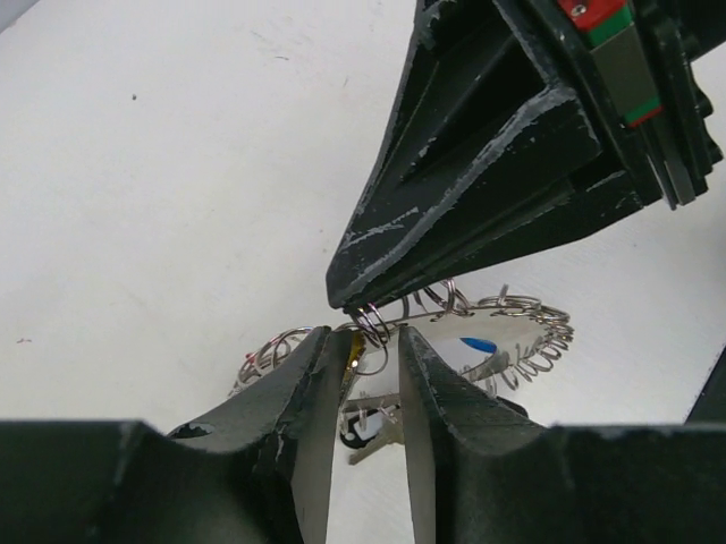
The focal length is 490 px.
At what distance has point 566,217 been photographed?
4.78 inches

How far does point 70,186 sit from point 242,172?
0.15 metres

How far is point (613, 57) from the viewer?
8.9 cm

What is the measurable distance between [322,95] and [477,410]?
385 millimetres

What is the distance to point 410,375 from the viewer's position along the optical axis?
117 mm

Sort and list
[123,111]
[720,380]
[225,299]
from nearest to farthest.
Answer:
[720,380], [225,299], [123,111]

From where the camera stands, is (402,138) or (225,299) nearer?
(402,138)

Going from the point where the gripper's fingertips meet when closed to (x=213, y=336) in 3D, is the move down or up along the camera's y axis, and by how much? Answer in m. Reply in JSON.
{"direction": "down", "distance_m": 0.027}

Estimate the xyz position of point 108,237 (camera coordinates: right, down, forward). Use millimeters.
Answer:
(-207, -28, 403)

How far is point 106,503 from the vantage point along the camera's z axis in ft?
0.10

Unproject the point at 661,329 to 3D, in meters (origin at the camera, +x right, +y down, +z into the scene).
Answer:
(0.193, 0.037, 0.311)

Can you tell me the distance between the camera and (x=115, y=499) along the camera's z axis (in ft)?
0.10

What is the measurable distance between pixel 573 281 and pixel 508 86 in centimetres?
24.8

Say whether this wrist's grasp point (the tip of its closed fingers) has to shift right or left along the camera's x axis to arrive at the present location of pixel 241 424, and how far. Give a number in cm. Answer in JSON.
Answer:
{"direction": "left", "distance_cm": 2.1}

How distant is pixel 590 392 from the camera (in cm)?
30.4

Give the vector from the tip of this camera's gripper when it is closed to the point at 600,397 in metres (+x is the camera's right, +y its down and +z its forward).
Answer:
(0.147, 0.058, 0.153)

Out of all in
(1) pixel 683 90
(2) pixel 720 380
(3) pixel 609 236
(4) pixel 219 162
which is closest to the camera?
(1) pixel 683 90

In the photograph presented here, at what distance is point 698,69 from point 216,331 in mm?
418

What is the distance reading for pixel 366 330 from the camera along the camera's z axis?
0.481 feet

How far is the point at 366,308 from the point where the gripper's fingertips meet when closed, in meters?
0.01

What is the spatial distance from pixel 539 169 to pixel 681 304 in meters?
0.27

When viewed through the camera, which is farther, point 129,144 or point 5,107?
point 5,107

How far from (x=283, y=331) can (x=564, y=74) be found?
28.6 cm

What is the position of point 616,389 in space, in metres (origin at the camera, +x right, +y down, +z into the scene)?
(0.159, 0.073, 0.302)

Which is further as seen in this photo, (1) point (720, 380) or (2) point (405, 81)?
(1) point (720, 380)

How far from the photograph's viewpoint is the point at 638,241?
333 millimetres

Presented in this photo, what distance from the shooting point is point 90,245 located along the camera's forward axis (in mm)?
402
